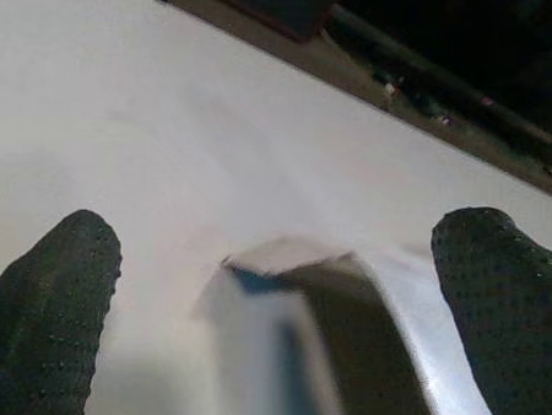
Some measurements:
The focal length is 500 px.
[request] Distance, pixel (42, 136) to the cardboard at (333, 361) (cm)? Use a full sentence.
[reply] Between pixel (42, 136) and the cardboard at (333, 361), the distance is 15.3 cm.
[request] How far is pixel (426, 113) from me, looking through this camera (cm)? Use a full sentence.
[reply] The camera is separated from pixel (426, 113) by 112.1 cm.
[request] Need the closer of pixel (459, 226) and the cardboard at (333, 361) to the camera. Use a full sentence.
[reply] Comparing how far pixel (459, 226) and the cardboard at (333, 361) are from the camera, the nearer is pixel (459, 226).
[request] How far off is pixel (318, 333) from whoever took this picture (cm)? Use a full sentence.
[reply] From where the picture was taken, pixel (318, 333) is about 20.8 cm away.
[request] Please estimate how far pixel (218, 296) lies from pixel (90, 298). Report lengths in cm. Use a full sentence.
[reply] The real-world distance between pixel (218, 296) and pixel (90, 298) is approximately 11.4 cm.
[request] How far into the scene is pixel (218, 296), counting from the camera (cm)? Use a full sentence.
[reply] The camera sees pixel (218, 296) at a depth of 19.3 cm.
[request] Say the depth of pixel (171, 129). Report lengths in cm. Use a full sentence.
[reply] Pixel (171, 129) is at a depth of 26.8 cm.
